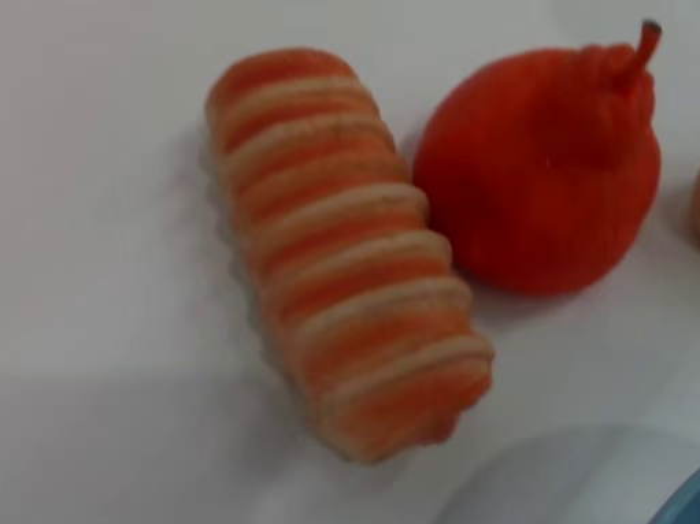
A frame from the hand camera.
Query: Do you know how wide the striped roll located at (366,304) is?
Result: Roughly 5.8 cm.
